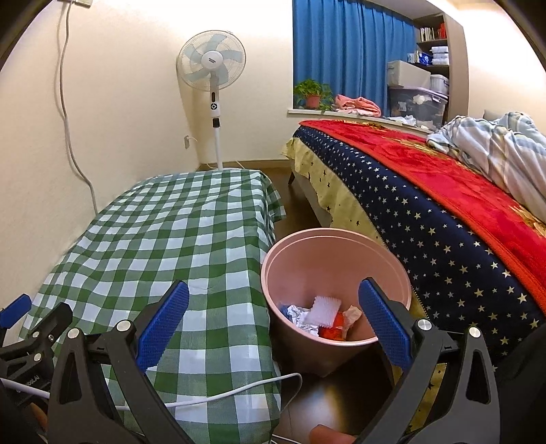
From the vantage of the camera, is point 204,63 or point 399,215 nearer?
point 399,215

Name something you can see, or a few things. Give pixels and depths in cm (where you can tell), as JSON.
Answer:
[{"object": "pink bin", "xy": [335, 288], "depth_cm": 45.8}, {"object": "white standing fan", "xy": [213, 85], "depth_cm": 112.7}, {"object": "potted plant", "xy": [312, 94], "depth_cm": 158.1}, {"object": "bed", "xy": [444, 218], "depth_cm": 22.7}, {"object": "white cable", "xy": [218, 397]}]

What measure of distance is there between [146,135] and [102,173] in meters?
0.359

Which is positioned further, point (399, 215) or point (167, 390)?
point (399, 215)

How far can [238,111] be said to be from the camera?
1433 mm

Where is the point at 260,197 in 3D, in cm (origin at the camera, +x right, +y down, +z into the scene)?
(-3.0, -6.5, 50.4)

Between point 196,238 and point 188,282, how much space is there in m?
0.114

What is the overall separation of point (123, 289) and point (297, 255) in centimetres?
32.5

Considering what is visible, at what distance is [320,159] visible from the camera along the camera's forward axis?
0.713 m

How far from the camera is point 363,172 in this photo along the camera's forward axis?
0.440m

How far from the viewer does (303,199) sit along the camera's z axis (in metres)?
1.274

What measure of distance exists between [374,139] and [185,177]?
0.626m

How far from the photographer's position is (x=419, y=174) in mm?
322

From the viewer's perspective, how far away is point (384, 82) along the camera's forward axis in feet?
5.897

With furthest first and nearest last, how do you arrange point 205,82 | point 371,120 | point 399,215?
point 371,120
point 205,82
point 399,215

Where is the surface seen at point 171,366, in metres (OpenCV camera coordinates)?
(-0.112, 0.156, 0.171)

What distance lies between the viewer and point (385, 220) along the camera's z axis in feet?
1.198

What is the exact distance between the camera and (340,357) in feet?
0.851
